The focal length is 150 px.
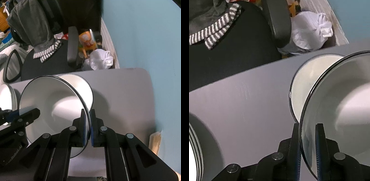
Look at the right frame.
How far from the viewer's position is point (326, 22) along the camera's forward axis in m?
0.586

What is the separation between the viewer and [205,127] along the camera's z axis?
24.5cm

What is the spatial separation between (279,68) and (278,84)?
0.090 feet

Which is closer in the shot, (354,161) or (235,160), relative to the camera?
(354,161)

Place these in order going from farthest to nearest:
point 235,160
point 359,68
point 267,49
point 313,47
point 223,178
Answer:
1. point 313,47
2. point 267,49
3. point 235,160
4. point 359,68
5. point 223,178

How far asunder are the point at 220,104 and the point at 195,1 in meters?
0.474

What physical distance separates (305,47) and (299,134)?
619 millimetres

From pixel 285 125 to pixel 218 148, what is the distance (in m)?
0.131

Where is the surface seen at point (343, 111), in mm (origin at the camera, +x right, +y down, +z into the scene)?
(64, 21, 139)

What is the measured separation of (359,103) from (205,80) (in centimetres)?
51.1

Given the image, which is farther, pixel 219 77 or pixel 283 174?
pixel 219 77

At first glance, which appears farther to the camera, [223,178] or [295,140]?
[295,140]

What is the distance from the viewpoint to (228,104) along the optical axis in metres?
0.249

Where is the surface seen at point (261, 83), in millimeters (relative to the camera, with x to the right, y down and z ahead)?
(-32, -12, 252)

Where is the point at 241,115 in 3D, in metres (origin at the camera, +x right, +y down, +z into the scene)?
(-0.065, 0.042, 0.246)

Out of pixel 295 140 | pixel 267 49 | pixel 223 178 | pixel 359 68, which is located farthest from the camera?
pixel 267 49

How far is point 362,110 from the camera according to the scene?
135mm

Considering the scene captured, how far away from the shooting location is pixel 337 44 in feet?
2.089

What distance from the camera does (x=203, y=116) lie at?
249mm

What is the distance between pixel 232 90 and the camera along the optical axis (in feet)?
0.830

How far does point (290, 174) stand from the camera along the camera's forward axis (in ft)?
0.231

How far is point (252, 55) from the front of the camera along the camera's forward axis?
1.632 feet

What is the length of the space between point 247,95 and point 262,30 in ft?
1.116
